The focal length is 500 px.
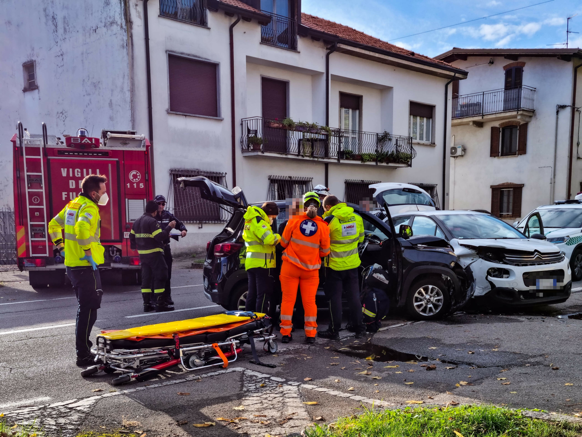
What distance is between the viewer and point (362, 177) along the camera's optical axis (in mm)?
21469

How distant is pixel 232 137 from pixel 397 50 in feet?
35.3

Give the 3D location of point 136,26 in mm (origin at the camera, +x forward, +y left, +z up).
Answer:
(14930, 4646, 5758)

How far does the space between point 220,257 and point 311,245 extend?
4.91ft

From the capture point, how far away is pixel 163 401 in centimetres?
409

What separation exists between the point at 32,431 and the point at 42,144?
7532 millimetres

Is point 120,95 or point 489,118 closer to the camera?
point 120,95

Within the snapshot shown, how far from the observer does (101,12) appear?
15.4 meters

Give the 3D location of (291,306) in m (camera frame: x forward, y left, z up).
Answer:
(5.89, 0.00, -1.05)

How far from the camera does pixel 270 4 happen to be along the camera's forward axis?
749 inches

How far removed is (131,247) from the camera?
8.82m

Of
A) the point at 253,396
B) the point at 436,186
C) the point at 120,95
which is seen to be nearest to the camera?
the point at 253,396

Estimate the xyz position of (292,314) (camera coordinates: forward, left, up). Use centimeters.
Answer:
(622, -2, -120)

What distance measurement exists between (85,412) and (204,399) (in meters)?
0.92

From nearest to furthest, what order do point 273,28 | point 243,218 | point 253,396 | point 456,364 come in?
point 253,396 → point 456,364 → point 243,218 → point 273,28

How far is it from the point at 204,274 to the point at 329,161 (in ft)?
43.8

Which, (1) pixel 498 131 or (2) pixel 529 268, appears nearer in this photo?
(2) pixel 529 268

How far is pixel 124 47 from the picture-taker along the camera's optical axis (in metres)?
14.9

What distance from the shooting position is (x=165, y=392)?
431 centimetres

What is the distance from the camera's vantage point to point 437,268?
7.00m

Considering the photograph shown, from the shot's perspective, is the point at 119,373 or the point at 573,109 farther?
the point at 573,109

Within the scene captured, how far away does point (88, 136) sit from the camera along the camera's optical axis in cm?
1002

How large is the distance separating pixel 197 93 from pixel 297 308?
11.8 m
